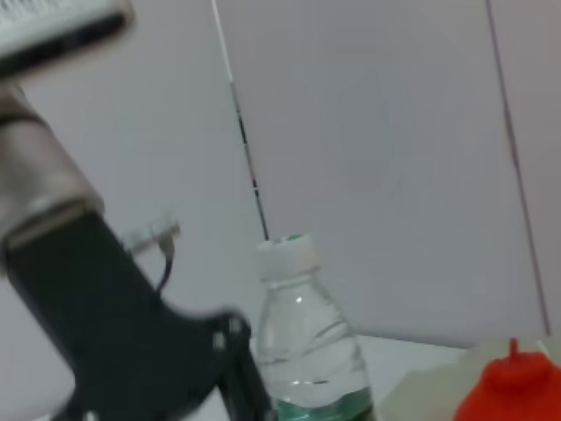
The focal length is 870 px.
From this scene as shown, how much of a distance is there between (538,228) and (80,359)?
47.1 cm

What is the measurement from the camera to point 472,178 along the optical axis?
776 mm

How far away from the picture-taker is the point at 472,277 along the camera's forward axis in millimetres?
804

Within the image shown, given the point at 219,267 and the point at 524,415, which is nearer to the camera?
the point at 524,415

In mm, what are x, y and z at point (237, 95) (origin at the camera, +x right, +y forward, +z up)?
(-53, 1066, 140)

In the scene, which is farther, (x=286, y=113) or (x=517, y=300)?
(x=286, y=113)

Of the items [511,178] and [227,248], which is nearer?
[511,178]

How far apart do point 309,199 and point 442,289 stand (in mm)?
215

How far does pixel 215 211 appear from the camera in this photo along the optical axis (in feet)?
3.431

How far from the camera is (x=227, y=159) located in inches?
41.62

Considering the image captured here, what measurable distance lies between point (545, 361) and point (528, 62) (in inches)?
11.06

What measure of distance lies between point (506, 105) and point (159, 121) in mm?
438

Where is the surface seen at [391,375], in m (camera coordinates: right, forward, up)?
(0.100, 0.784, -0.149)

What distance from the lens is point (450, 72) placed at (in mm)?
770

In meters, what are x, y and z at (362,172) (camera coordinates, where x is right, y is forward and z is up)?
(0.085, 0.903, 0.040)

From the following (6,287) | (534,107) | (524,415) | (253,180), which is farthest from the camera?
(253,180)

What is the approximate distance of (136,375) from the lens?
0.361 m

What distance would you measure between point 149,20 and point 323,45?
22.7cm

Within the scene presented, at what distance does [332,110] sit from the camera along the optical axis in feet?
3.023

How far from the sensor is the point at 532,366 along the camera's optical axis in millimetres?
508

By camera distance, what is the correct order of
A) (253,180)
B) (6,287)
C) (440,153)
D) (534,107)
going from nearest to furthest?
(534,107) < (440,153) < (6,287) < (253,180)

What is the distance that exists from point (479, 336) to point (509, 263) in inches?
3.58

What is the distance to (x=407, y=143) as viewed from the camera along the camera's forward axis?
2.746ft
